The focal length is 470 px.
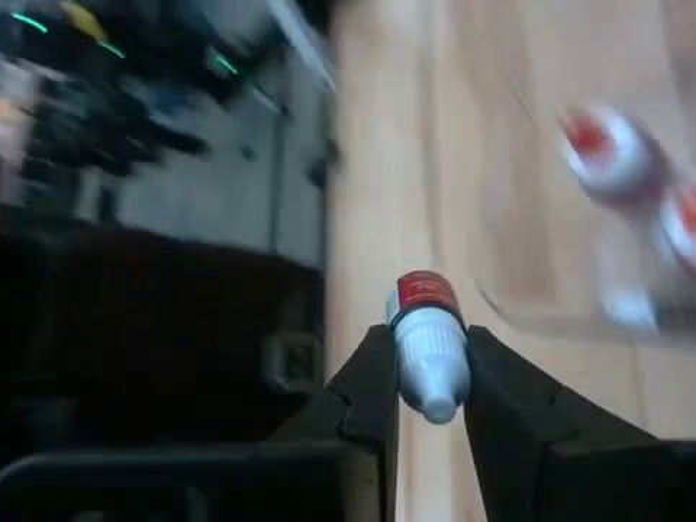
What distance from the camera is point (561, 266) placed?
287mm

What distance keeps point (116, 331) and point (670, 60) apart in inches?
16.14

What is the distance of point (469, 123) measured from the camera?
368 millimetres

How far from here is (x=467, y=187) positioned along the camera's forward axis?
35.8cm

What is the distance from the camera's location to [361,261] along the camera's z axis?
43.9 centimetres

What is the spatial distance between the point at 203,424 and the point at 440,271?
0.227 meters

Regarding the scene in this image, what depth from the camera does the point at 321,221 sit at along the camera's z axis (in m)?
0.505

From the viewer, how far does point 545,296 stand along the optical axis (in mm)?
292

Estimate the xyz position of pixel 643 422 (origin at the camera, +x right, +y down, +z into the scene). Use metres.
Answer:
(0.157, 0.086, 0.237)

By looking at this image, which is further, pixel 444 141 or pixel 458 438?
pixel 444 141

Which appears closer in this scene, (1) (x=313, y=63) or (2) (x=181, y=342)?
(2) (x=181, y=342)

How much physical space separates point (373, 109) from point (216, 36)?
0.365 m

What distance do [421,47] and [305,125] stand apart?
0.621 feet

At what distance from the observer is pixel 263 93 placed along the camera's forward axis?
67.9 cm

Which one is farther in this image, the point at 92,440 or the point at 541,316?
the point at 92,440

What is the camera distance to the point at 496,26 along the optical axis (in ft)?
1.199

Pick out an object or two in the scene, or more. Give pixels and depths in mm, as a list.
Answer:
- red cap (587, 135): 181 mm

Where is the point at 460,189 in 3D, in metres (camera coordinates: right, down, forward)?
(0.088, -0.056, 0.363)
